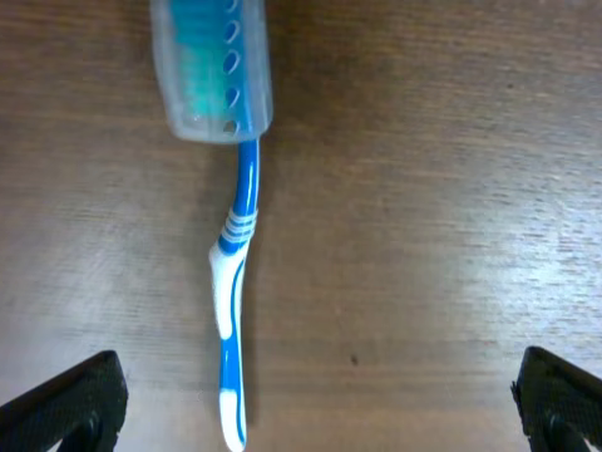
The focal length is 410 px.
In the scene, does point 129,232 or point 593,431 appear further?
point 129,232

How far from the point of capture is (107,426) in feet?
0.295

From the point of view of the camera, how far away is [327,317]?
152mm

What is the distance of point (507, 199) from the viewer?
0.123m

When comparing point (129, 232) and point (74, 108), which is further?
point (129, 232)

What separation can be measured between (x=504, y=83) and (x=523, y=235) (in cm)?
5.2

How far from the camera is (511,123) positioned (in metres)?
0.111

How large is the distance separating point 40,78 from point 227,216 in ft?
0.193

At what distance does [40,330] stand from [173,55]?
125 millimetres

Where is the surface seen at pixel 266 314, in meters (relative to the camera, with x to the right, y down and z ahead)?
(-0.013, 0.033, 0.152)

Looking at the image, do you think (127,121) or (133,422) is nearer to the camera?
(127,121)

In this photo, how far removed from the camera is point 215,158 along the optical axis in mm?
118

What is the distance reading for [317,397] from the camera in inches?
7.08

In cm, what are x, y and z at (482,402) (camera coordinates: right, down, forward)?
(8.4, 8.1, 18.2)

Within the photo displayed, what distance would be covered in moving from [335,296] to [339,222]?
0.031m

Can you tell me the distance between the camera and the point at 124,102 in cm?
11.0

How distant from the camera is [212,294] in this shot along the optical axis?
0.147 m
